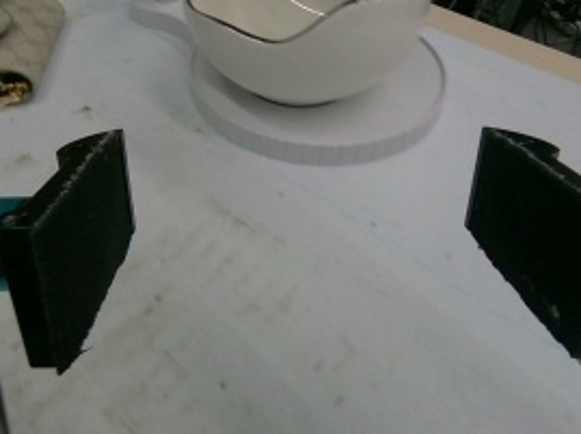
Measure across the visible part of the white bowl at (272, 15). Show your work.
True size ≈ 12.1 cm
Opposite edges: (186, 15), (424, 15)
Apparent size = 424 − 186 = 238 px
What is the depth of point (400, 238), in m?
0.228
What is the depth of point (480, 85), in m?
0.317
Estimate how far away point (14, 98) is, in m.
0.292
